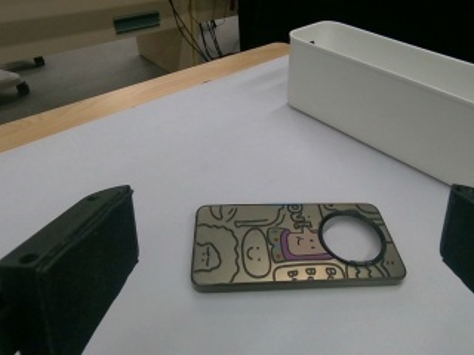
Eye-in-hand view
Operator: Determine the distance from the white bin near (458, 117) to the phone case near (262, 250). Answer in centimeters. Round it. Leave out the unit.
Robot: 22
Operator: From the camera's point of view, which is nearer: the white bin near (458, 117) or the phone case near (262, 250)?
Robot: phone case
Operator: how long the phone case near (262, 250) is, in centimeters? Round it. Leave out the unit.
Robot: 16
